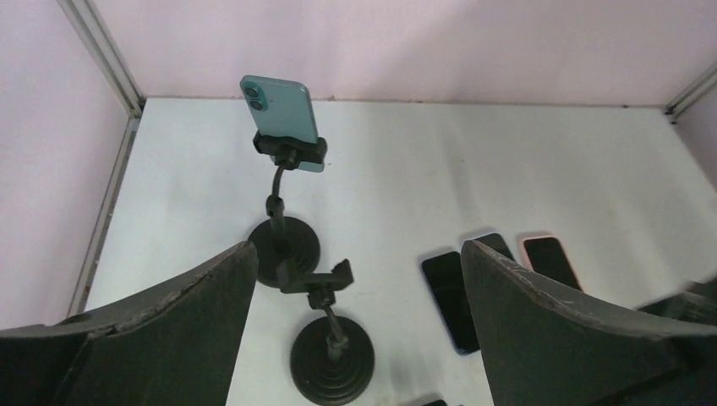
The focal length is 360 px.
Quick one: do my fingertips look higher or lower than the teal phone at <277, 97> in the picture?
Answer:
Lower.
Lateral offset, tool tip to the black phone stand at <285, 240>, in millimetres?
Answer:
Left by 105 millimetres.
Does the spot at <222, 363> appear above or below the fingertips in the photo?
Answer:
Below.
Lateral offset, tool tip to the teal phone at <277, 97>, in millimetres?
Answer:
Left by 80 millimetres.
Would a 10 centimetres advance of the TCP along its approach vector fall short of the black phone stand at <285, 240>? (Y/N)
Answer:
Y.
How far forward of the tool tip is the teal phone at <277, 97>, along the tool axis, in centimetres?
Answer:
About 23.3 centimetres.
